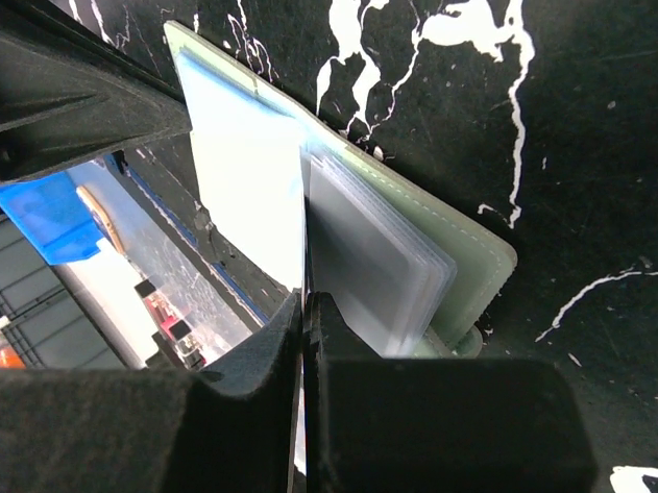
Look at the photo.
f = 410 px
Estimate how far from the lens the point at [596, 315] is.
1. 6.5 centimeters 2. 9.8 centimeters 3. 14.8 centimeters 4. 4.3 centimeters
2
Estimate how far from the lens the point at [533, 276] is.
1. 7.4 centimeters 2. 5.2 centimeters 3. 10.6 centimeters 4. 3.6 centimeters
3
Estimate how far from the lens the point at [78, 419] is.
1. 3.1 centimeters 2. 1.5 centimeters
1
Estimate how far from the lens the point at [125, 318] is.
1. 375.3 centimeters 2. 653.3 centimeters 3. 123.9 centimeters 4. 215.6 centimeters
4
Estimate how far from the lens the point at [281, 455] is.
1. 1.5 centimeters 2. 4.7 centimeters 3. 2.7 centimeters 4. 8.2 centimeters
4
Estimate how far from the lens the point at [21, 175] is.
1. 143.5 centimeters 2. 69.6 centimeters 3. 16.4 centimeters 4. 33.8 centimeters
3
